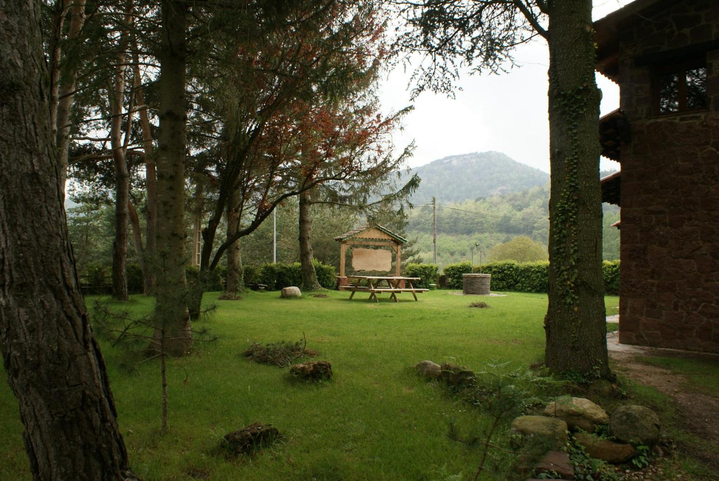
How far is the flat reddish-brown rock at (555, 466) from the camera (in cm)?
261.7
